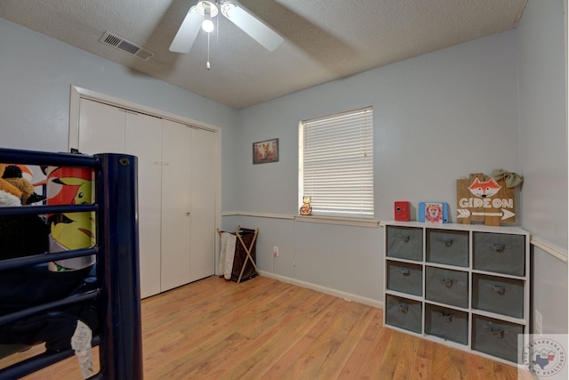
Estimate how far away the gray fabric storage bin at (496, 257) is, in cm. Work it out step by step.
Opposite edges: (472, 254), (526, 254)
Real size ≈ 35.8 cm
Size in pixels = 526 − 472 = 54 px
Focal length ≈ 230 px
Depth = focal length × real size / size in pixels = 230 × 35.8 / 54 = 152.5 cm
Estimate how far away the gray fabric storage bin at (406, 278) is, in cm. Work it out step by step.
Opposite edges: (386, 278), (422, 278)
Real size ≈ 30.2 cm
Size in pixels = 422 − 386 = 36 px
Depth = focal length × real size / size in pixels = 230 × 30.2 / 36 = 192.9 cm
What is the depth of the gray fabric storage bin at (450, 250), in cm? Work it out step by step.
Opposite edges: (425, 247), (468, 247)
Real size ≈ 32.5 cm
Size in pixels = 468 − 425 = 43 px
Depth = focal length × real size / size in pixels = 230 × 32.5 / 43 = 173.8 cm
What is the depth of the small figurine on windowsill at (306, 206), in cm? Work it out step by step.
Opposite edges: (306, 195), (305, 215)
Real size ≈ 23.9 cm
Size in pixels = √((306 − 305)² + (215 − 195)²) = 20 px
Depth = focal length × real size / size in pixels = 230 × 23.9 / 20 = 274.9 cm
